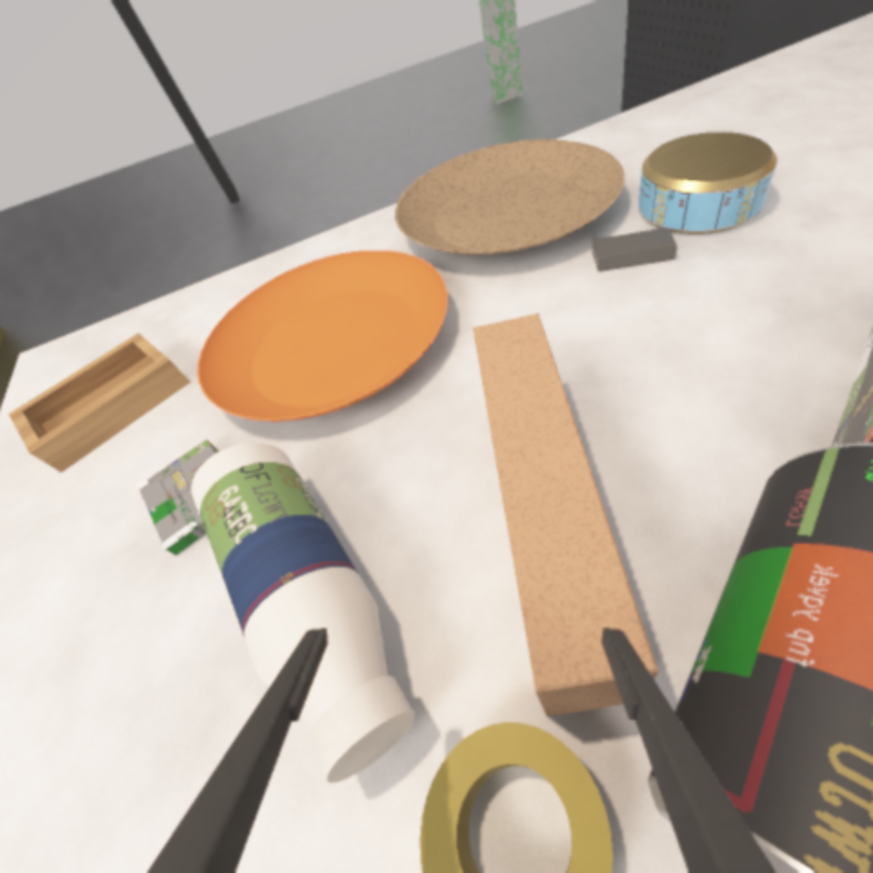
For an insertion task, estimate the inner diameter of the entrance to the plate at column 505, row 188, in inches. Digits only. 7.0
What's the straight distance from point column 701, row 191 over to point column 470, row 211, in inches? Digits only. 7.0
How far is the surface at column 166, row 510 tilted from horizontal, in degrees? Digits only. 0
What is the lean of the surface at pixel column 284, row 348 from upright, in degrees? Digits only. 90
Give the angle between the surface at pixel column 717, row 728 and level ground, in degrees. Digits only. 55
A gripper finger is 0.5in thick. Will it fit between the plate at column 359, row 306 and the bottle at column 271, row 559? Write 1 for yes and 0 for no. 1
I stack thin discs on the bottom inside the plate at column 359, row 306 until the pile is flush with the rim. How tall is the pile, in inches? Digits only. 0.7
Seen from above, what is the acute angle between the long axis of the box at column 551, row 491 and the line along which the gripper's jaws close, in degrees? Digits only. 84
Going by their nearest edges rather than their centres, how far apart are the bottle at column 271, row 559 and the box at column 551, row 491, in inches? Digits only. 1.6
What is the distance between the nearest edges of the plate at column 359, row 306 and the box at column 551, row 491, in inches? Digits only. 1.7
